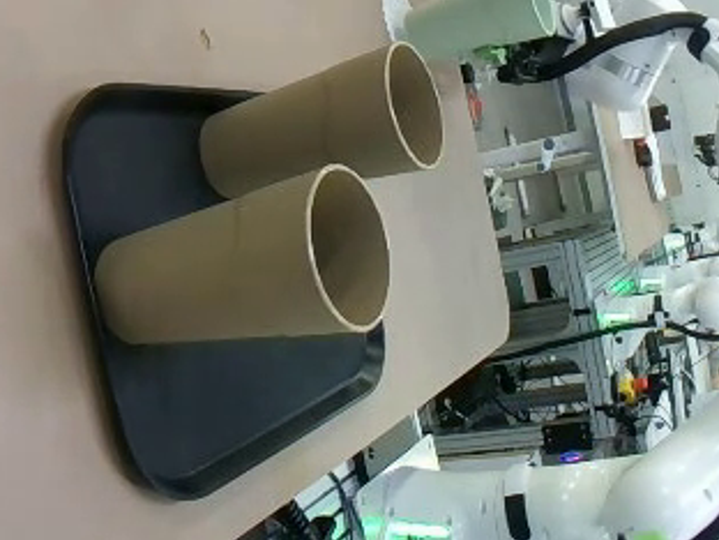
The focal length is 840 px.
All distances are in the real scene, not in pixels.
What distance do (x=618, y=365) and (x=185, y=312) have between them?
2302 millimetres

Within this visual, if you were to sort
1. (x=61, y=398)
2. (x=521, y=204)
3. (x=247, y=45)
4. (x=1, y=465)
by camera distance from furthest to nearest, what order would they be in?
1. (x=521, y=204)
2. (x=247, y=45)
3. (x=61, y=398)
4. (x=1, y=465)

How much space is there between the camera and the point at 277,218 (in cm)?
40.6

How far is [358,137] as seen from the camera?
1.712 feet

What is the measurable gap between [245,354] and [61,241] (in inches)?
6.87

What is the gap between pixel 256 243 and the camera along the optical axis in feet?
1.342

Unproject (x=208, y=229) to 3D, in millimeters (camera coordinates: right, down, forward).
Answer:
(-79, -21, 430)

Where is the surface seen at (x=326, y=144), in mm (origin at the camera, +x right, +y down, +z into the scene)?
(-22, -80, 530)

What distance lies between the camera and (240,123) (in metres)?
0.553

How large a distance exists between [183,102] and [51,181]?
13.2 centimetres

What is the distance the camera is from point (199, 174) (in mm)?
560

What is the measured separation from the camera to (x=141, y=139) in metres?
0.511

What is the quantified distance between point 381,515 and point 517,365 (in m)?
1.879

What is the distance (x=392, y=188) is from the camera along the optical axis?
82.4 centimetres

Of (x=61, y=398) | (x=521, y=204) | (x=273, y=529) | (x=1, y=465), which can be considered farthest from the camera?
(x=521, y=204)

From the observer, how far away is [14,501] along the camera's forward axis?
1.285 feet

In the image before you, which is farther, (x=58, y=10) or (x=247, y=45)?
(x=247, y=45)

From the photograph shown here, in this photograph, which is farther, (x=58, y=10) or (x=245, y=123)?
(x=245, y=123)

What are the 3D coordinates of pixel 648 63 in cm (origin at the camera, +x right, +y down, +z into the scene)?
(36.7, -26.4, 100.0)

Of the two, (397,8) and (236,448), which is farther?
(397,8)

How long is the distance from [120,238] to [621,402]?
2303mm

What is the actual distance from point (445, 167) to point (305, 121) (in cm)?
44.6

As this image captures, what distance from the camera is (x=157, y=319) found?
0.452 m
